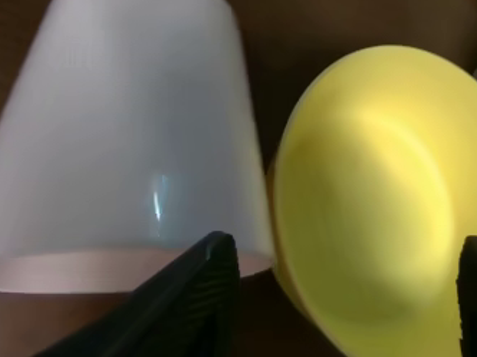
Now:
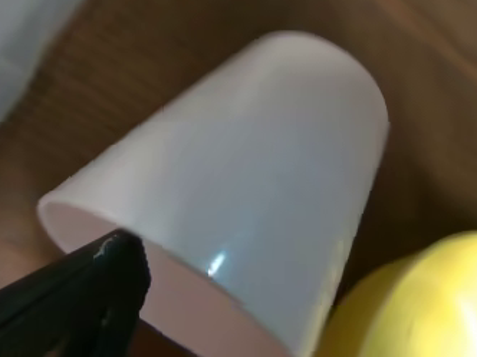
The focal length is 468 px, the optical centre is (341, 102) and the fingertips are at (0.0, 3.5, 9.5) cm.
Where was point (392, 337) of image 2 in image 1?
[343, 171]
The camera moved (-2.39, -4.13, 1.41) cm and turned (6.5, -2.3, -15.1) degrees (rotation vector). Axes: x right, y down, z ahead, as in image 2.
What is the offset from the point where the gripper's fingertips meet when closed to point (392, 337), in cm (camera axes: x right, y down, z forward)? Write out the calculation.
Same point in image 1: (343, 171)
Lens distortion: small
Without the rotation = (343, 171) rotated by (-6.5, 2.3, 15.1) degrees = (336, 226)
Parallax in y = 226 − 337 = -111 px
Pixels from centre = 226 − 102 = 124 px
Depth = (focal length × move down − pixels from centre × move ahead) / parallax = (468 × (-4.13) − 124 × 1.41) / (-111) = (-1932.84 − 174.84) / (-111) = -2107.68 / (-111) = 19.0 cm
Right of the camera = (x − centre x) × depth / focal length = (392 − 341) × 19.0 / 468 = 2.1 cm
Down from the camera = (y − centre y) × depth / focal length = (337 − 102) × 19.0 / 468 = 9.5 cm
Offset = (right, down, depth) − fingertips = (2.1, 9.5, 19.0) − (0.0, 3.5, 9.5) = (2.1, 6.0, 9.5) cm
Between the fingers? no
